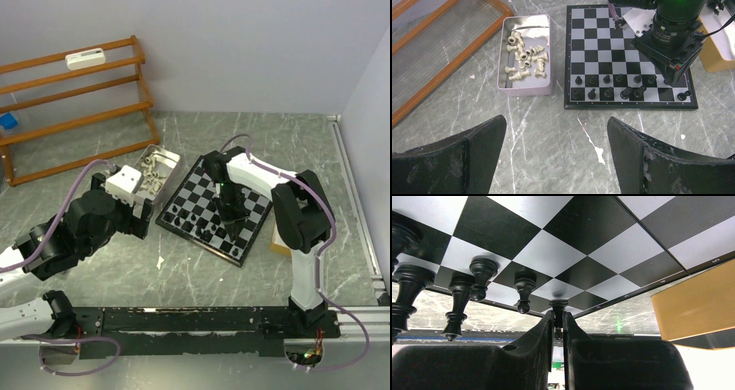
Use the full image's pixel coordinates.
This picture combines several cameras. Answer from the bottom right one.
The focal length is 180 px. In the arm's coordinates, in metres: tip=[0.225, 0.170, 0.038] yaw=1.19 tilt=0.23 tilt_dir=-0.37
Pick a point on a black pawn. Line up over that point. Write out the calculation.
Black pawn: at (558, 304)
Going straight down, the gripper lands at: (560, 300)
Offset right in the image ≈ -0.002 m
Offset up in the image ≈ -0.005 m
Image right, in the arm's axes = (cos(yaw), sin(yaw)) = (cos(1.19), sin(1.19)) = (0.372, 0.928)
Image up, in the arm's axes = (-sin(yaw), cos(yaw)) = (-0.928, 0.372)
Move = offset right × image right + offset up × image up = -0.002 × (0.372, 0.928) + (-0.005) × (-0.928, 0.372) = (0.004, -0.004) m
New position = tip + move = (0.225, 0.170) + (0.004, -0.004) = (0.229, 0.166) m
Length of the move = √(0.004² + (-0.004)²) = 0.006 m
Already lined up (within 0.02 m)? 0.006 < 0.02, so yes
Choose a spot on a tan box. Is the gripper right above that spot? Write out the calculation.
Tan box: at (695, 305)
Going straight down, the gripper lands at: (560, 300)
Offset right in the image ≈ 0.118 m
Offset up in the image ≈ 0.001 m
Image right, in the arm's axes = (cos(yaw), sin(yaw)) = (cos(1.19), sin(1.19)) = (0.372, 0.928)
Image up, in the arm's axes = (-sin(yaw), cos(yaw)) = (-0.928, 0.372)
Move = offset right × image right + offset up × image up = 0.118 × (0.372, 0.928) + 0.001 × (-0.928, 0.372) = (0.043, 0.110) m
New position = tip + move = (0.225, 0.170) + (0.043, 0.110) = (0.268, 0.280) m
Length of the move = √(0.043² + 0.110²) = 0.118 m
Lined up (within 0.02 m)? 0.118 ≥ 0.02, so no
